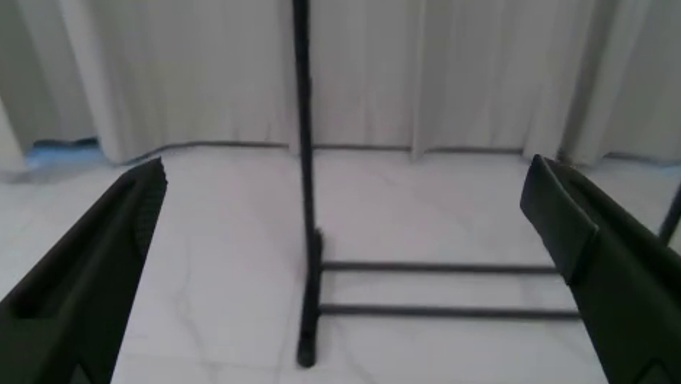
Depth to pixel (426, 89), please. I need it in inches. ~58.3 inches
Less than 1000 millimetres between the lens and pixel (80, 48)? no
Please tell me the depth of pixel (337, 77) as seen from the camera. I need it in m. ~1.528 metres
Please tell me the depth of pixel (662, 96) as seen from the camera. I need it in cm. ~149.7 centimetres
